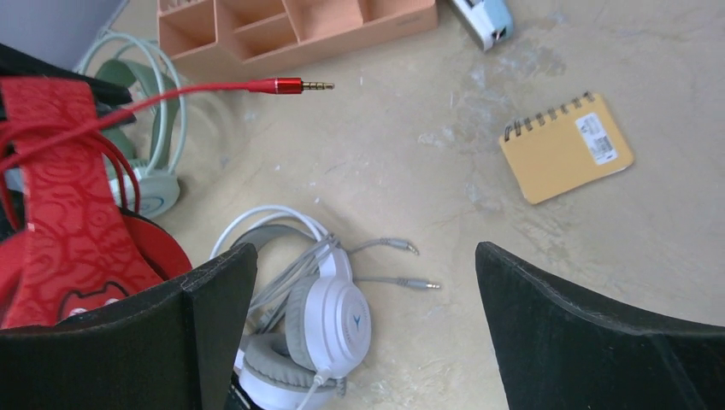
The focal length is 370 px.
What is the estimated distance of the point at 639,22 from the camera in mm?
375

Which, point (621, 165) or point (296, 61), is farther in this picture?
point (296, 61)

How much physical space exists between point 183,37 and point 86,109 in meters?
0.369

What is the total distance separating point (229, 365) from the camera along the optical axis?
4.74 inches

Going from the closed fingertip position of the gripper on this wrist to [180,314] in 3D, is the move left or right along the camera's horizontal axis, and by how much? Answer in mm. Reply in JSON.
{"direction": "left", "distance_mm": 44}

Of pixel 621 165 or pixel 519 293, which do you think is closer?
pixel 519 293

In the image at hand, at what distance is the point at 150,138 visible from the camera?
54.8cm

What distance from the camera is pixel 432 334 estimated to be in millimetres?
400

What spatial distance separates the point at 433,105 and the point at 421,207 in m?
0.119

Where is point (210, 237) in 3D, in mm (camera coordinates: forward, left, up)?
(497, 213, -36)

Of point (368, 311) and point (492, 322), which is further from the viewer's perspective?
point (368, 311)

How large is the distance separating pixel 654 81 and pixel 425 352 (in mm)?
362

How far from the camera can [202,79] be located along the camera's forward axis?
486 mm

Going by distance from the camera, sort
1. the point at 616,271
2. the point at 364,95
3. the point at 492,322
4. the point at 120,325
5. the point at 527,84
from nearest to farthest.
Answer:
the point at 120,325 → the point at 492,322 → the point at 616,271 → the point at 527,84 → the point at 364,95

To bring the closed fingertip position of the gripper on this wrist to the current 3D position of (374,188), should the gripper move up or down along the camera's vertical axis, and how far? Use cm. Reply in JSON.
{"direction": "up", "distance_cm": 4.2}

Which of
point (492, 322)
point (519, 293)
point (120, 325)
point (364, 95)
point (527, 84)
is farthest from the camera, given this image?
point (364, 95)

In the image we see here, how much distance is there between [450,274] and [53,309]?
336 mm

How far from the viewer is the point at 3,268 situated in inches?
5.65

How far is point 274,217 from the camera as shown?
1.521ft

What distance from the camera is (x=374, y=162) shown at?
0.441 m

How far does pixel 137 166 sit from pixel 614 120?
534 mm

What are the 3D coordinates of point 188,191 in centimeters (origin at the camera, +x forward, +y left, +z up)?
(51.6, 25.3, 2.7)

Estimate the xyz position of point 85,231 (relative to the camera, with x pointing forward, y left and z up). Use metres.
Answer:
(0.148, 0.114, -0.008)

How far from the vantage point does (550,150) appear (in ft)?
1.237

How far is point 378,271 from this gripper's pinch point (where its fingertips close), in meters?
0.281

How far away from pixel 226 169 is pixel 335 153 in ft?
0.523

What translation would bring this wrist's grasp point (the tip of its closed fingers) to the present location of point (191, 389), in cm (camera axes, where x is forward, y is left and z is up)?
(-5.5, 4.4, -3.1)
